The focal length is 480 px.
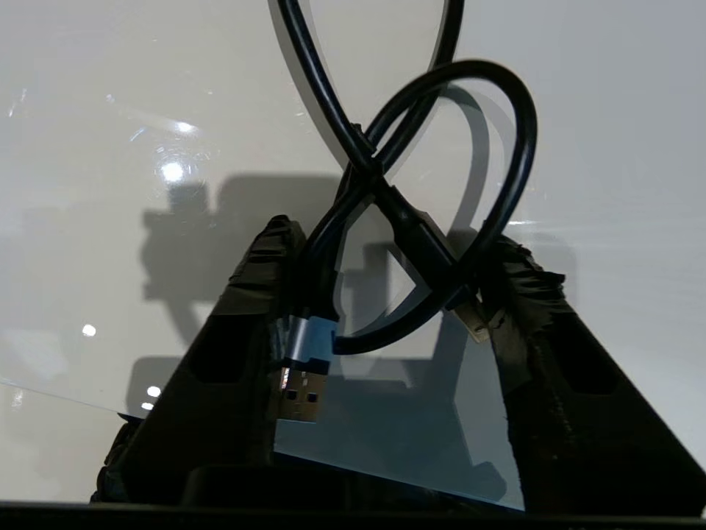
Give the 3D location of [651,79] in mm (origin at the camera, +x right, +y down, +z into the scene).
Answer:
(91, -57, 147)

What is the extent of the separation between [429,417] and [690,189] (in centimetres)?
10.7

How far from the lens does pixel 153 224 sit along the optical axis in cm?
13.6

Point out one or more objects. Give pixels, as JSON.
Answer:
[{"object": "cable", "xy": [428, 243]}]

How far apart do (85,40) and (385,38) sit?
8.6 centimetres

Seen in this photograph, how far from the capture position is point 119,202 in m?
0.14

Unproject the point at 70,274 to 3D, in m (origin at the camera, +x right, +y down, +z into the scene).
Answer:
(-0.082, 0.003, 0.134)

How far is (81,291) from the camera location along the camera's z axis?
13.5 cm

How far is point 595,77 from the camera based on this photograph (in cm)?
14.5

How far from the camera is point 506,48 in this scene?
0.469ft

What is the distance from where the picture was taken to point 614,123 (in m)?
0.15

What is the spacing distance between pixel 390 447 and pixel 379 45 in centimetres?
12.2

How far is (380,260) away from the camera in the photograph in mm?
148

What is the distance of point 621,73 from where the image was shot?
146 millimetres

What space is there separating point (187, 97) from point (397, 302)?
8.7 centimetres
